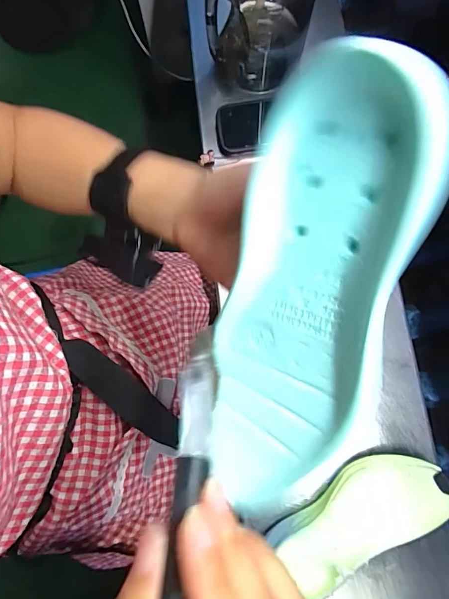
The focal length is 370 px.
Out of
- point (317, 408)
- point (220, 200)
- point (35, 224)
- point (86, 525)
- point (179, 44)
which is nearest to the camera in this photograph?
point (317, 408)

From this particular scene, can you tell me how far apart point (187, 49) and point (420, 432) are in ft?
3.885

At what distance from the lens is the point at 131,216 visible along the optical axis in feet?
0.901

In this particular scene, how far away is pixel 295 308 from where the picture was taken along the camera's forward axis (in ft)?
0.609

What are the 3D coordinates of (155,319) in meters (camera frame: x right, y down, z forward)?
(-0.078, 0.023, 0.424)

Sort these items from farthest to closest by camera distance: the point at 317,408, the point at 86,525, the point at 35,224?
the point at 35,224 > the point at 86,525 > the point at 317,408

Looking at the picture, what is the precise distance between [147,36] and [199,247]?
4.142 ft

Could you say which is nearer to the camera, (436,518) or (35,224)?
(436,518)

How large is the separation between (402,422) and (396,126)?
16.07 inches

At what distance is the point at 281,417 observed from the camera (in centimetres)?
19.9

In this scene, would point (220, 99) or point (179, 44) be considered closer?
point (220, 99)

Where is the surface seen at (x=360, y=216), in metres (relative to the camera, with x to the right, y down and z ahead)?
(0.059, -0.036, 0.164)

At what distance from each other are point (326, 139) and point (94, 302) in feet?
0.985

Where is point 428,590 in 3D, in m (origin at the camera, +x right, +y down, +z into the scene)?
(0.228, 0.327, 0.429)

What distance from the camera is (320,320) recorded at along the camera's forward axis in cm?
18.1

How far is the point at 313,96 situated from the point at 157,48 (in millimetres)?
1295

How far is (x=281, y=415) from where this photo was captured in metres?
0.198

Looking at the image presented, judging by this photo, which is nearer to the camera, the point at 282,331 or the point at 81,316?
the point at 282,331

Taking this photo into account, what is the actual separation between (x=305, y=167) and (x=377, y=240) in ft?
0.150

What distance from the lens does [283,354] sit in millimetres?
195

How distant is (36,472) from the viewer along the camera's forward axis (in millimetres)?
266

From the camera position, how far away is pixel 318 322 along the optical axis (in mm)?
181

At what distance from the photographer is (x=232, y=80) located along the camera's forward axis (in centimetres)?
55.5
